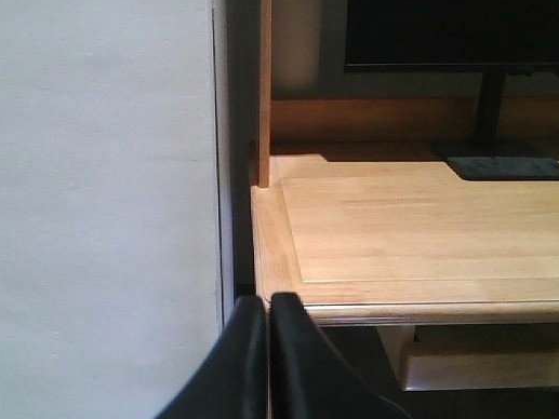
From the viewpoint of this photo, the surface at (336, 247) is 61.7 centimetres away.
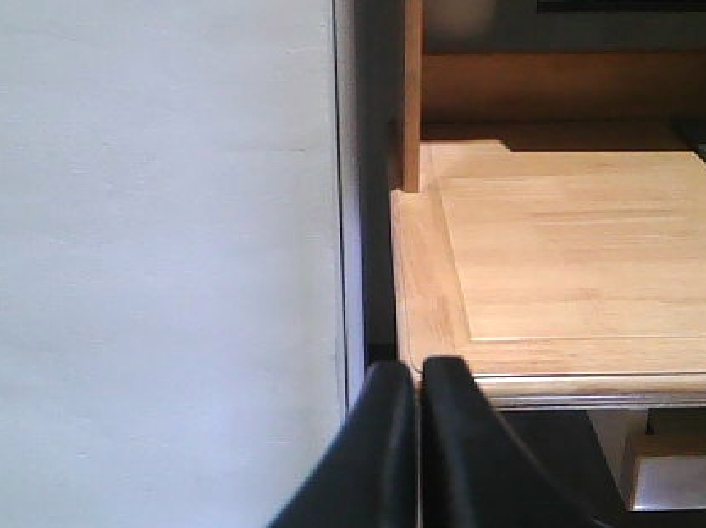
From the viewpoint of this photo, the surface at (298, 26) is 70.2 centimetres away.
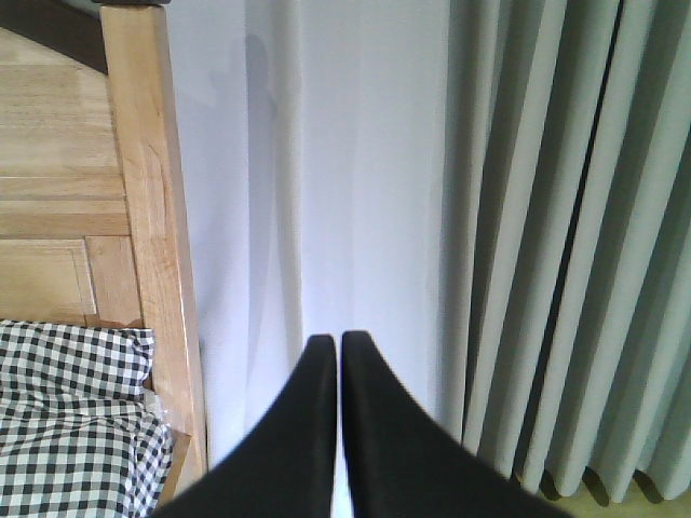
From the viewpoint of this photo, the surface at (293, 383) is 9.2 centimetres away.
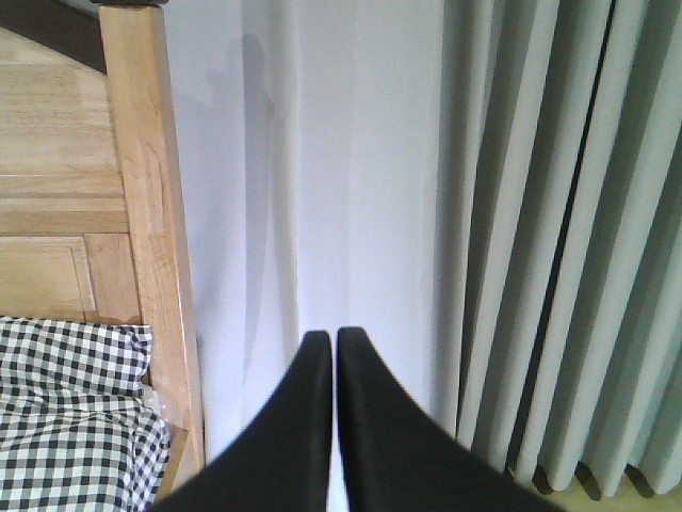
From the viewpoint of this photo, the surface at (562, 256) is 97.4 centimetres away.
